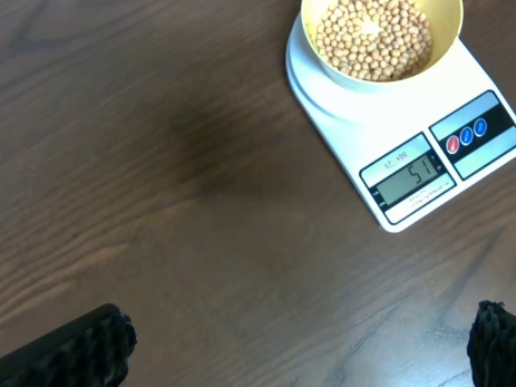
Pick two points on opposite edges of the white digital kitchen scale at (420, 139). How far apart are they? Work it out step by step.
Physical size ≈ 15.2 cm
Edges: (326, 140), (466, 48)
Apparent size = √((466 − 326)² + (140 − 48)²) = 168 px
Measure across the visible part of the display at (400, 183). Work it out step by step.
Physical size ≈ 5.2 cm
Edges: (382, 195), (432, 164)
Apparent size = √((432 − 382)² + (195 − 164)²) = 59 px
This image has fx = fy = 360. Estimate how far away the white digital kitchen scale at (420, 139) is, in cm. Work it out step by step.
Depth = focal length × physical size ÷ apparent size = 360 × 15.2 ÷ 168 = 32.6 cm
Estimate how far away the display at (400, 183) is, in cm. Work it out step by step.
Depth = focal length × physical size ÷ apparent size = 360 × 5.2 ÷ 59 = 31.7 cm
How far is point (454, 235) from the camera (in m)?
0.318
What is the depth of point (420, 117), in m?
0.314
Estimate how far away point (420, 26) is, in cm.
30.2
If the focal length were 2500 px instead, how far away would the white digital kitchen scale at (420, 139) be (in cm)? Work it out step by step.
Depth = focal length × physical size ÷ apparent size = 2500 × 15.2 ÷ 168 = 226.2 cm
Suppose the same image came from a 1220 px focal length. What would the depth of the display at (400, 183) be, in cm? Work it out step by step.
Depth = focal length × physical size ÷ apparent size = 1220 × 5.2 ÷ 59 = 107.5 cm
